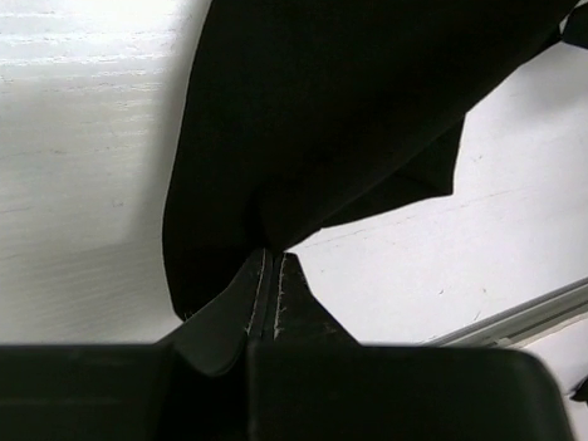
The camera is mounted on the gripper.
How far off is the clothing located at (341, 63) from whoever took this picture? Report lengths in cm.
18.1

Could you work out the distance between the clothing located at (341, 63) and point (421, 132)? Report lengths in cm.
4.9

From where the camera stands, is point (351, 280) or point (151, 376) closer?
point (151, 376)

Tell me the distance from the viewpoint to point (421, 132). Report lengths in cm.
20.7

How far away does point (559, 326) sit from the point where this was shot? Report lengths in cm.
36.6

